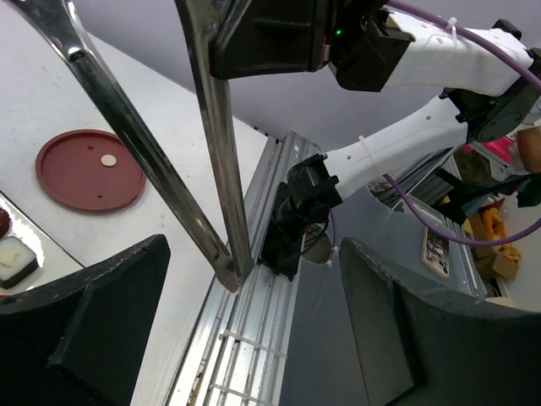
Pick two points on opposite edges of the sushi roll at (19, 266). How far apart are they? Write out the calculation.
Actual size ≈ 4.5 cm
Edge pixels: (19, 239), (19, 282)
Size in pixels = 282 − 239 = 43 px
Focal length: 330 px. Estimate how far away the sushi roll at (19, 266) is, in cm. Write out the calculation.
Depth = focal length × actual size / size in pixels = 330 × 4.5 / 43 = 34.5 cm
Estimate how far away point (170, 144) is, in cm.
59.6
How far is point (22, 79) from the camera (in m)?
0.524
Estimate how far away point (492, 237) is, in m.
2.382
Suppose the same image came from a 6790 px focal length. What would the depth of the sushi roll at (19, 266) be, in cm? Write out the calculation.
Depth = focal length × actual size / size in pixels = 6790 × 4.5 / 43 = 710.6 cm
